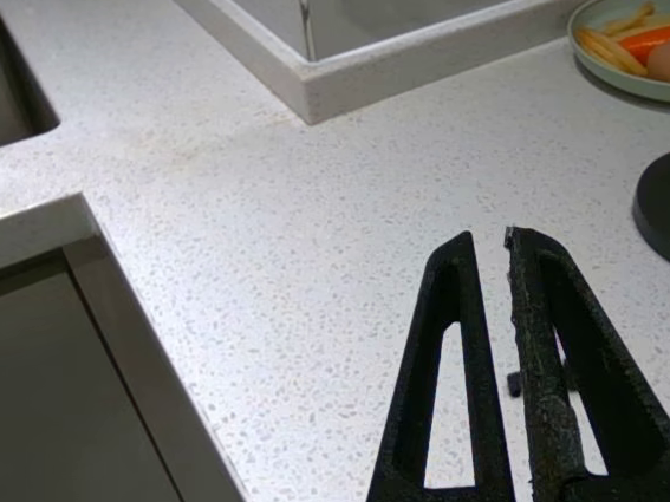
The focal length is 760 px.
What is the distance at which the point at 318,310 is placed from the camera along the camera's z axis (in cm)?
44.3

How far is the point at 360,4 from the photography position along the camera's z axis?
58.3 cm

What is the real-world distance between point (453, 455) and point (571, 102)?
1.117 feet

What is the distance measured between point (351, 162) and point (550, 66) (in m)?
0.207

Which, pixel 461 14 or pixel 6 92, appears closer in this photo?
pixel 461 14

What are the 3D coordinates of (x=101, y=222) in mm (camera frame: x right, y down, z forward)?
(-153, -18, 535)

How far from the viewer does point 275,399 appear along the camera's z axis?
397 mm

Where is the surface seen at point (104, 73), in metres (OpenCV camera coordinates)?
(-0.197, -0.153, 0.703)

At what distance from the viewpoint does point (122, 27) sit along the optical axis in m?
0.775

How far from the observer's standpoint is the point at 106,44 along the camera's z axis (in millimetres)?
749

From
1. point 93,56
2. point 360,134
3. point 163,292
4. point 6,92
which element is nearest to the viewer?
point 163,292

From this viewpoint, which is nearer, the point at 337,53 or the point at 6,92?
the point at 337,53

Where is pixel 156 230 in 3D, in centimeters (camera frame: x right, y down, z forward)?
(-11.4, -1.2, 52.1)

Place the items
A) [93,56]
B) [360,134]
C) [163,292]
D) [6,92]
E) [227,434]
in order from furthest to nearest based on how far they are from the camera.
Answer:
[6,92], [93,56], [360,134], [163,292], [227,434]

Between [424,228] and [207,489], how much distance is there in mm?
480

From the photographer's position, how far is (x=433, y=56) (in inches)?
24.48

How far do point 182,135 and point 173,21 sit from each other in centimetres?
21.3

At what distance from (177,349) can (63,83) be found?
360 mm

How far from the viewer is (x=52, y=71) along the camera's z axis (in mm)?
717

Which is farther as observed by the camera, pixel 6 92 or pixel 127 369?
pixel 6 92

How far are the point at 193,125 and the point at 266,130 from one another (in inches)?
2.38

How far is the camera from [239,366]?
1.370 feet

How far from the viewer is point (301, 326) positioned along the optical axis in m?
0.434
